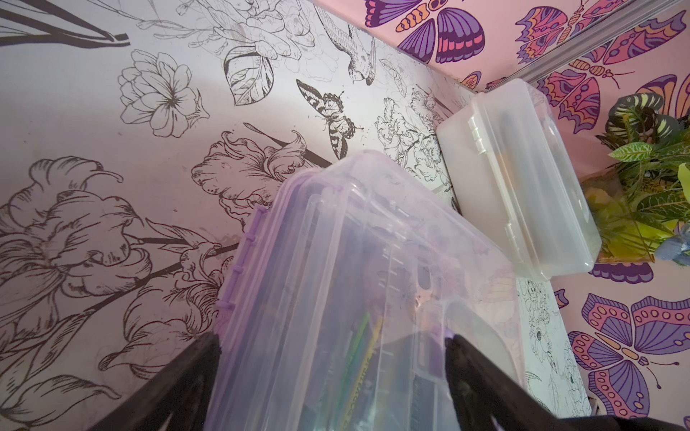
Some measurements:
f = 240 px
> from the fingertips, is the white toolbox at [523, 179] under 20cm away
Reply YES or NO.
NO
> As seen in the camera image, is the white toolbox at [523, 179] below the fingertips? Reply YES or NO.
NO
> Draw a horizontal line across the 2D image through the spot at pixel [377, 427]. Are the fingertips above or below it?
above
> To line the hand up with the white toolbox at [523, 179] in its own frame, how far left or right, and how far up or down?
26.0cm right, then 2.5cm down
